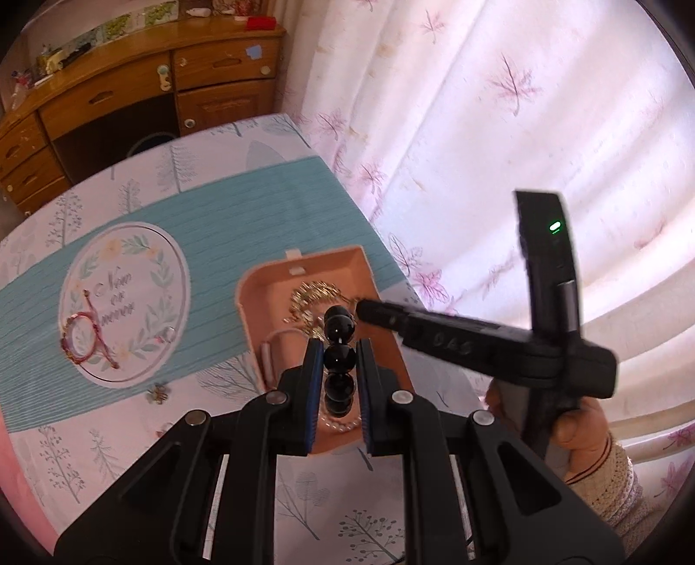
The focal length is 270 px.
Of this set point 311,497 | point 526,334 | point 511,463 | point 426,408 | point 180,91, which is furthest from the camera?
point 180,91

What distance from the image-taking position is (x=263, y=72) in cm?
66.1

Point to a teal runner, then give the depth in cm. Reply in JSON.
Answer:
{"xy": [243, 208], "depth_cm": 31.7}

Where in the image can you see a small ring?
[169, 334]

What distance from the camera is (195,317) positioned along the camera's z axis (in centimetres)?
24.7

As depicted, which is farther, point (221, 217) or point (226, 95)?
point (226, 95)

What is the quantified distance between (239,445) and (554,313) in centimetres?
13.5

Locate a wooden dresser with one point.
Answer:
[130,87]

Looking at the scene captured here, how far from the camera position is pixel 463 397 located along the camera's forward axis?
0.276 meters

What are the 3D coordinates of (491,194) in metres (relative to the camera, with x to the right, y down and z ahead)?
(0.198, -0.103, 0.299)

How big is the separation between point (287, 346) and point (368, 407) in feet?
0.632

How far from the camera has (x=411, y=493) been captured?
1.70 inches

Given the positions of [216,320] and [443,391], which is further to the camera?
[443,391]

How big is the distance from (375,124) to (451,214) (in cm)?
23.2

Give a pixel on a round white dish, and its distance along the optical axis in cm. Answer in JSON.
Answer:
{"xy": [126, 230], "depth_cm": 26.1}

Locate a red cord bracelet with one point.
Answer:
[87,339]

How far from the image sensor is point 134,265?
248 millimetres

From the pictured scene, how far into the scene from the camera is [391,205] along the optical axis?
43.3 centimetres

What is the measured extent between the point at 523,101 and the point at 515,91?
0.045 feet

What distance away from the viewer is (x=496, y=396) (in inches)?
4.87

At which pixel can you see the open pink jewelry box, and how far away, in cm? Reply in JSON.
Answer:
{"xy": [347, 265], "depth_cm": 30.7}

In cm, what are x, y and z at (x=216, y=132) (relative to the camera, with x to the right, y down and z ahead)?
(-20.8, -23.6, 36.9)

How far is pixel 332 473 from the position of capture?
0.692ft
